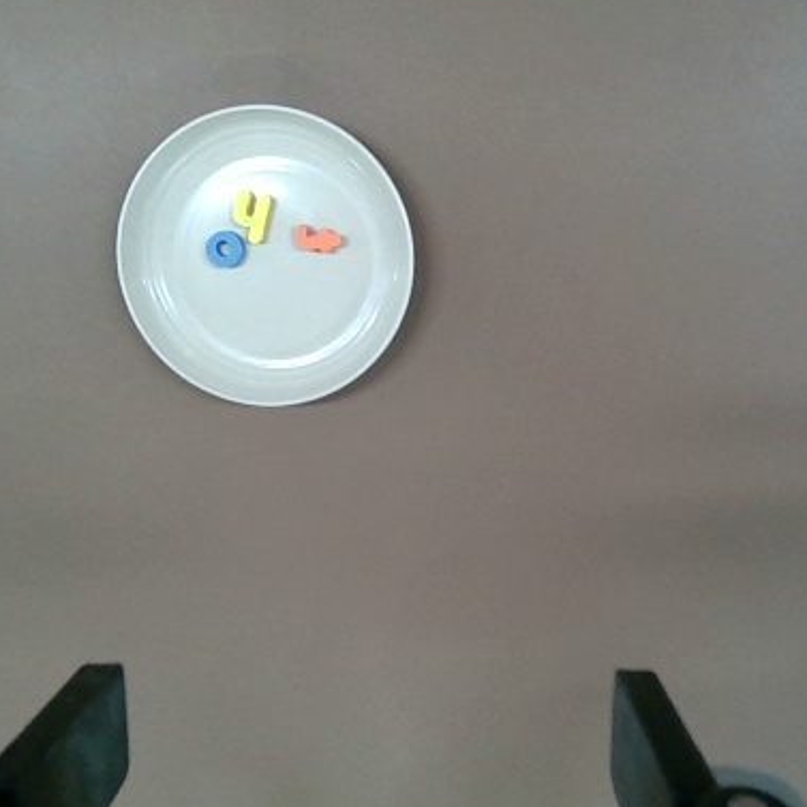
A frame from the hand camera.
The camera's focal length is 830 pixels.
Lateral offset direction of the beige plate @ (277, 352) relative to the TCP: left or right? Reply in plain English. For alignment with the beige plate @ (277, 352), the direction of travel is left.
